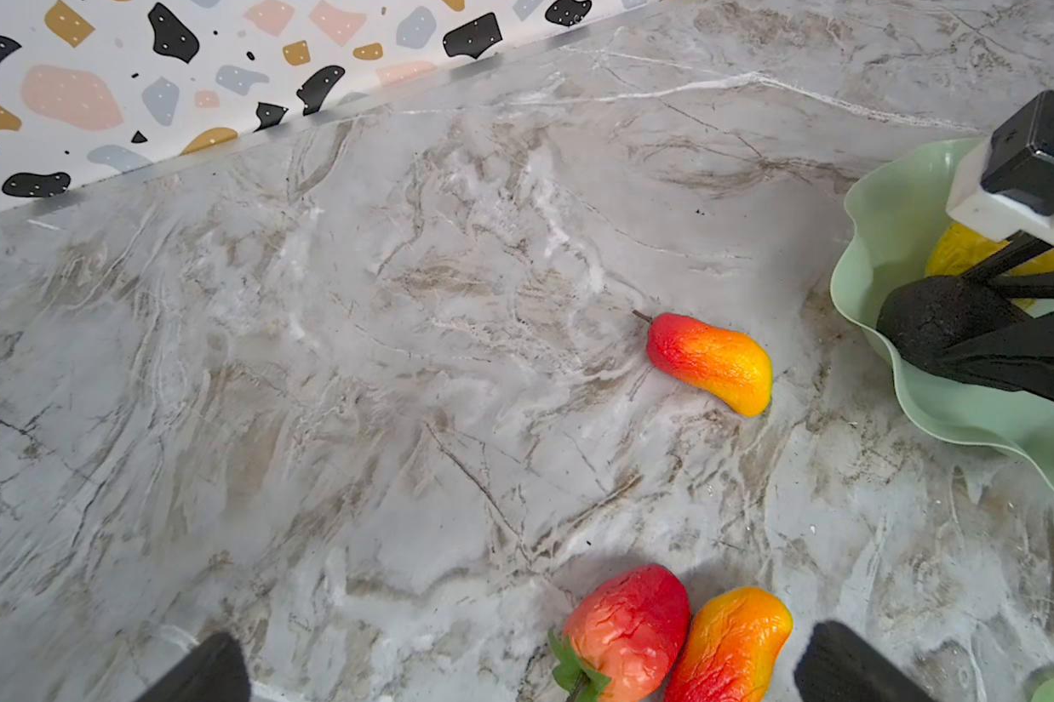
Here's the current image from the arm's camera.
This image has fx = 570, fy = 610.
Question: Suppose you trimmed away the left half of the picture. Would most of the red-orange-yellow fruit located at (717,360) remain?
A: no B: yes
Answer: B: yes

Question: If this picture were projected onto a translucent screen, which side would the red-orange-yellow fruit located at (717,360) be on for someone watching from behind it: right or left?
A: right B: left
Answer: B: left

